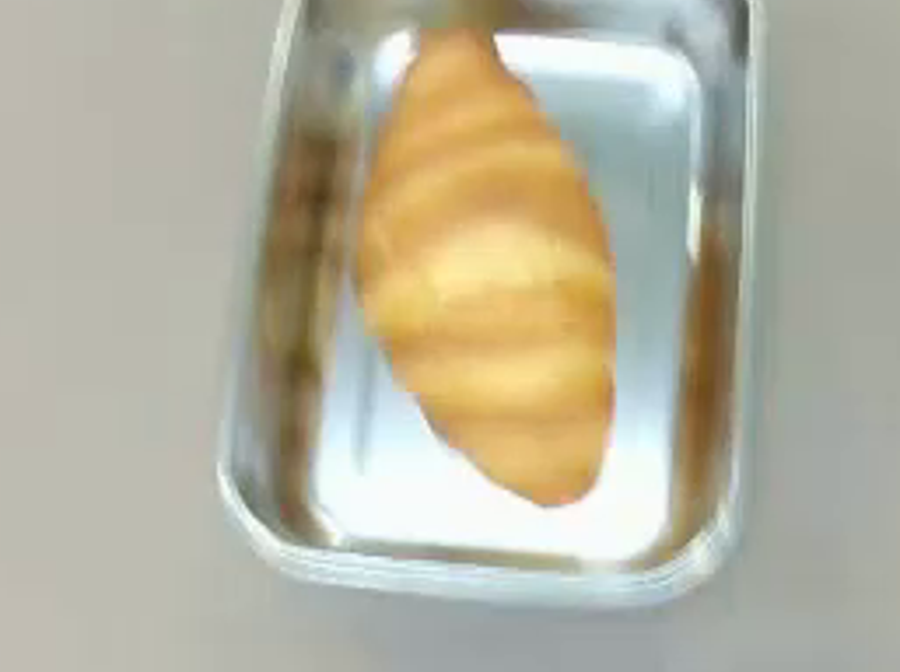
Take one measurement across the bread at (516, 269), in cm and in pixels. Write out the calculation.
Actual span ≈ 6.6 cm
Opposite edges: (358, 269), (611, 269)
Span in the image = 611 - 358 = 253 px
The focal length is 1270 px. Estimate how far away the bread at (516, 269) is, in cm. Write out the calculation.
Depth = focal length · actual span / span in the image = 1270 · 6.6 / 253 = 33.1 cm
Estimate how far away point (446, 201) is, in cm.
32.0
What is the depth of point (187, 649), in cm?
34.7
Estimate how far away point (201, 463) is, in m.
0.36
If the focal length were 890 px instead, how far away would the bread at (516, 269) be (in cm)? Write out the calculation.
Depth = focal length · actual span / span in the image = 890 · 6.6 / 253 = 23.2 cm
